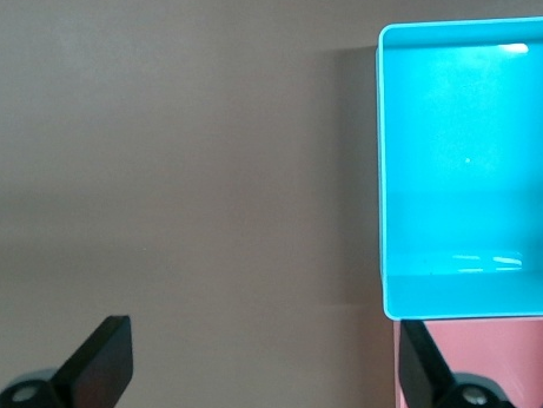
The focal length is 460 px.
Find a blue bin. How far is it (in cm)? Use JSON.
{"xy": [497, 107], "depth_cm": 56.5}
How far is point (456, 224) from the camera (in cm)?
58.8
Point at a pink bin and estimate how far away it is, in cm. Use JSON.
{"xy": [541, 359], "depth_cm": 60.7}
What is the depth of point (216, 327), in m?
0.620
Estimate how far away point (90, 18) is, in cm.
57.1
